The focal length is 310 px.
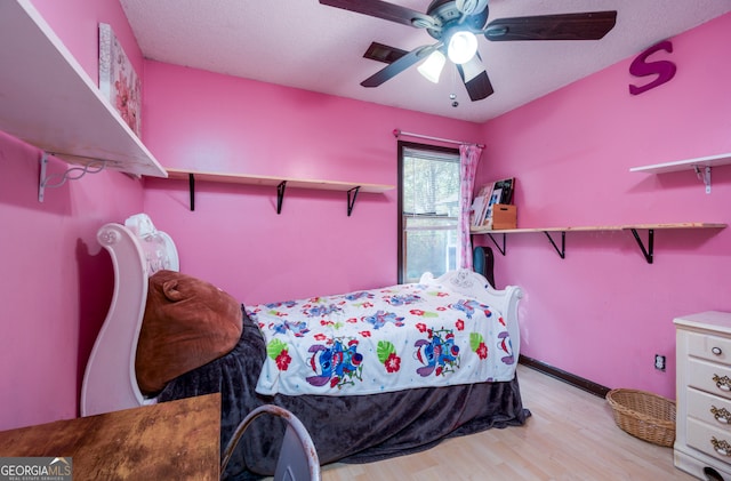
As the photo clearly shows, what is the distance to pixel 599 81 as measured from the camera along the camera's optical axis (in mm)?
2420

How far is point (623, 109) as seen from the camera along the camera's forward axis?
229cm

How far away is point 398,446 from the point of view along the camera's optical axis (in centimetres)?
181

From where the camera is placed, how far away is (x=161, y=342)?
4.50ft

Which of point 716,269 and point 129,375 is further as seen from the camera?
point 716,269

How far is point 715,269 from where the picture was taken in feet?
6.09

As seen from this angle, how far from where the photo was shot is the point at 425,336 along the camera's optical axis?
1904mm

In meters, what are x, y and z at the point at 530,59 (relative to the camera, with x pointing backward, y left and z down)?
(-2.26, -1.20, -1.31)

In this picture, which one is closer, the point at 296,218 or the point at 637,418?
the point at 637,418

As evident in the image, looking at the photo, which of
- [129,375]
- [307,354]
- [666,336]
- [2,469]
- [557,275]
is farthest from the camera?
[557,275]

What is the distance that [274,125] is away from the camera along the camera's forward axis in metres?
2.60

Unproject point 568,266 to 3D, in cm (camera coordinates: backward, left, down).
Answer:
(-264, -172, 22)

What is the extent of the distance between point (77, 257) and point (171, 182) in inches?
46.6

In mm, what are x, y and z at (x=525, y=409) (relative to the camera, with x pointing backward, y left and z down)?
(-2146, -1107, 1166)

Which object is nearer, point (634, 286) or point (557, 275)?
point (634, 286)

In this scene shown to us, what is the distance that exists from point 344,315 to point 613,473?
165 cm

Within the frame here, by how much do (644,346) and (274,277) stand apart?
9.11ft

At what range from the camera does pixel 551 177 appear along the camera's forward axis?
9.20ft

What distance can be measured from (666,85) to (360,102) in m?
2.24

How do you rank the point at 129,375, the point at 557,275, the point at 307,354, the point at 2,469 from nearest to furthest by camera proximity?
the point at 2,469, the point at 129,375, the point at 307,354, the point at 557,275

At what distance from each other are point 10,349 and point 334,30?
208 centimetres

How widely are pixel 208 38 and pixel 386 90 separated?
4.59 ft

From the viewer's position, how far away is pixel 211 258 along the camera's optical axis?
7.89 feet
